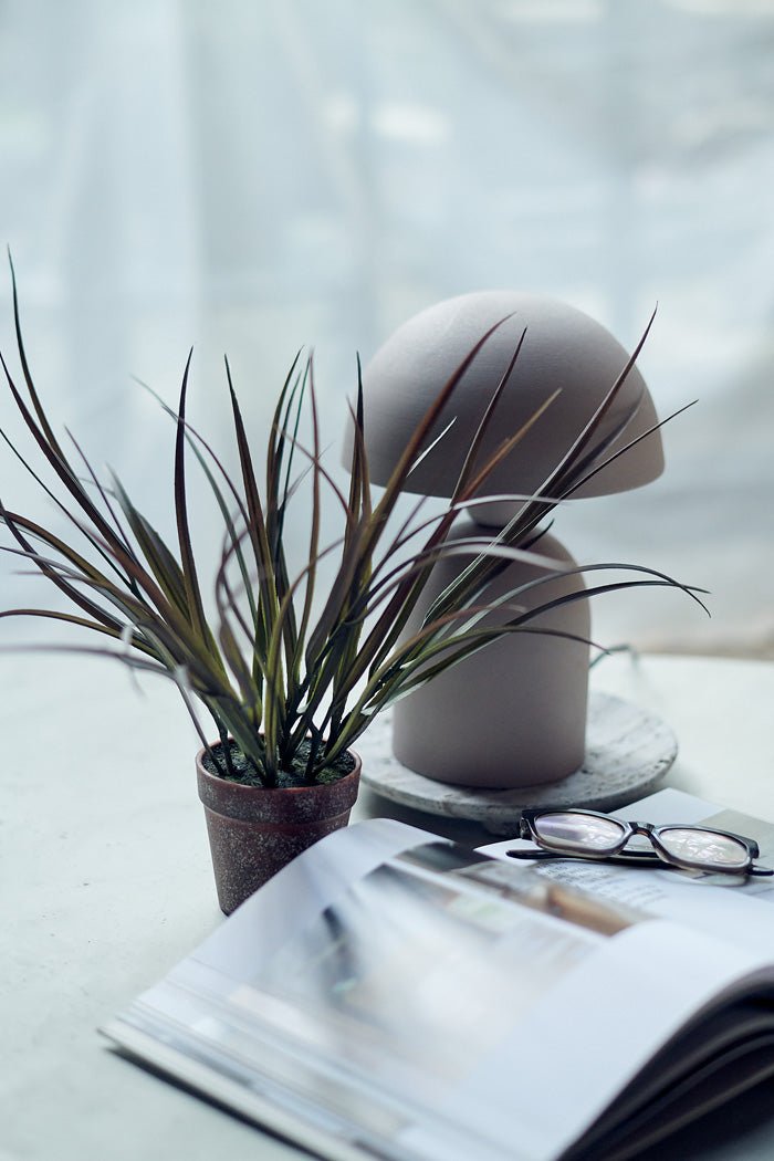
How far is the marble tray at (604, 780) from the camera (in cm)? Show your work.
Edge pixels: (361, 780), (677, 752)
Actual size ≈ 23.7 cm
Size in the image = √((677 − 361)² + (780 − 752)²) = 317 px
Focal length ≈ 1170 px
Distance = focal length × actual size / size in the image = 1170 × 23.7 / 317 = 87.5 cm
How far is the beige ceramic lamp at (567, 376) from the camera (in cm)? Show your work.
Edge pixels: (496, 294), (543, 786)
Actual size ≈ 35.5 cm
Size in the image = √((543 − 496)² + (786 − 294)²) = 494 px
Distance = focal length × actual size / size in the image = 1170 × 35.5 / 494 = 84.1 cm
